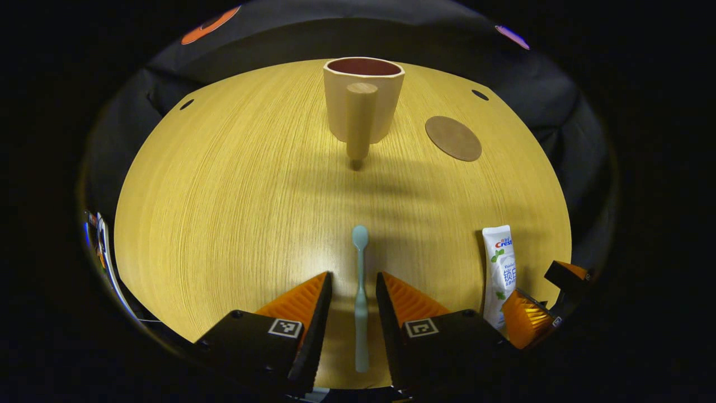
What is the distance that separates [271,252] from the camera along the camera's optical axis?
0.142 m

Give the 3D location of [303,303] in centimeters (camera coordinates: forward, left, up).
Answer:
(9.3, 3.5, -7.1)

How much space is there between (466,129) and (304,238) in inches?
11.68

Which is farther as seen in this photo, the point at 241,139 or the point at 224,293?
the point at 241,139

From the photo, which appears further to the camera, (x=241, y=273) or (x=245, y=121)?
(x=245, y=121)

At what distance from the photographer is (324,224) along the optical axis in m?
0.157

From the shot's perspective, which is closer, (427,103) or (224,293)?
(224,293)

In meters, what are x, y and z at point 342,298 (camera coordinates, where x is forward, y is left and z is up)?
(0.133, 0.013, -0.090)

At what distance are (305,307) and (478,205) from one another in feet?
0.667

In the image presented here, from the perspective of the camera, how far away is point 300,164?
0.180m

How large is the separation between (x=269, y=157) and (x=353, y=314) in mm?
204

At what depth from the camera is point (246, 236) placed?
145 millimetres

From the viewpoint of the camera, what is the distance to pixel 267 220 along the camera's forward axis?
153mm

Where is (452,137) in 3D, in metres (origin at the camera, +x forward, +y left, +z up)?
(0.215, -0.134, 0.108)

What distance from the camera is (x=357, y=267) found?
0.473ft

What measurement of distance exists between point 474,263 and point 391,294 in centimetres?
10.7

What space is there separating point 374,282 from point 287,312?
3.14 inches

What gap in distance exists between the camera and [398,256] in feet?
0.488

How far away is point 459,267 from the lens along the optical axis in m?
0.146

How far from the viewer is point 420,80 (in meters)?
0.302

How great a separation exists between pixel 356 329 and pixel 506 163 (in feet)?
1.072
